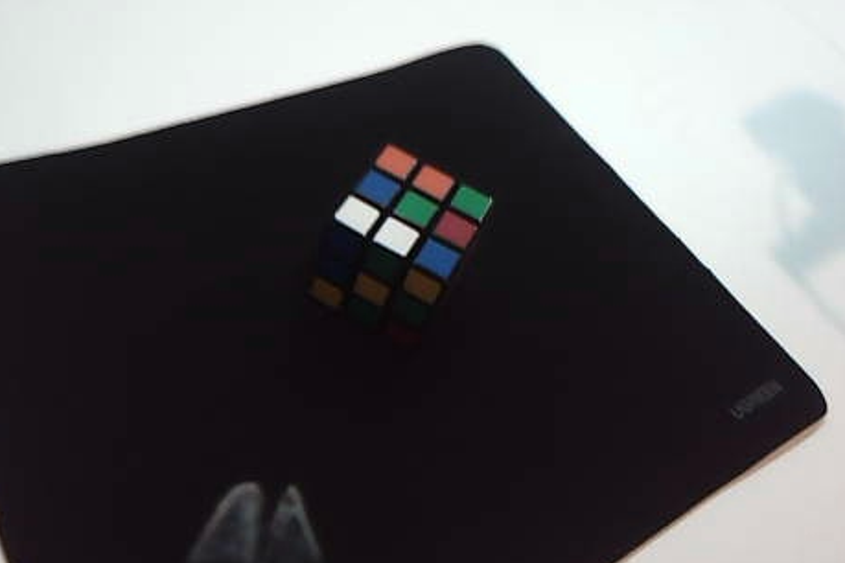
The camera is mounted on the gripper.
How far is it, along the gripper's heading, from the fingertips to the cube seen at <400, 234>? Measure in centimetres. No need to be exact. 24 centimeters
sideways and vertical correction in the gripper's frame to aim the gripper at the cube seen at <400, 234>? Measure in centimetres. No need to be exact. Right: 3 centimeters, down: 11 centimeters
